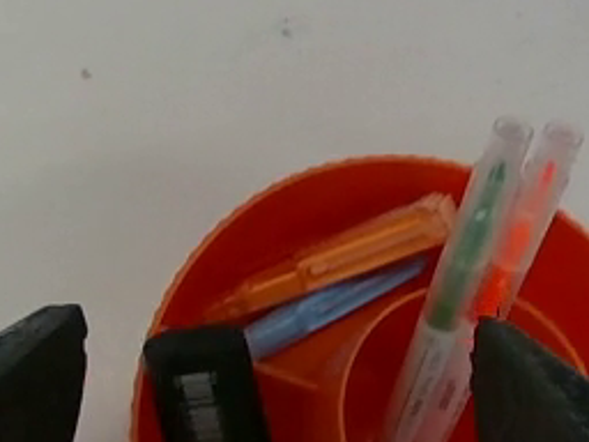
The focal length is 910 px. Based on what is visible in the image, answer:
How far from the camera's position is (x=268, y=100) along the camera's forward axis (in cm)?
35.3

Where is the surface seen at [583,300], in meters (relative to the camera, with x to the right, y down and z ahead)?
(0.083, 0.023, 0.257)

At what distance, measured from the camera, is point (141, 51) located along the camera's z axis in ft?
1.14

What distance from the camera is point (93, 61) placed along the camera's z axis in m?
0.34

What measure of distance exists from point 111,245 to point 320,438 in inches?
5.46

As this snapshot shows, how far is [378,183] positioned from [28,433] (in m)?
0.14

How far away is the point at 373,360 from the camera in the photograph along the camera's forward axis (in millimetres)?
217

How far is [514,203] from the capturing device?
0.18 meters

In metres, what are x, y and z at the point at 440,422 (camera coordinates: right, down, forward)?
(0.036, 0.050, 0.224)

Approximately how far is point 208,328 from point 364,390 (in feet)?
0.14

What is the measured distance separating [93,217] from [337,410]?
15.4 cm

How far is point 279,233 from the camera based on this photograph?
0.25m

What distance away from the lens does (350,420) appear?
0.23 metres

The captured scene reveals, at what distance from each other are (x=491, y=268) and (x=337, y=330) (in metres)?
0.07

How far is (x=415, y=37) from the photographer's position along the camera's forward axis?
37.8 centimetres

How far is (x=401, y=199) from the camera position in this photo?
0.25m

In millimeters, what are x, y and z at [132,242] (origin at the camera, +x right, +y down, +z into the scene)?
(-57, 8, 320)
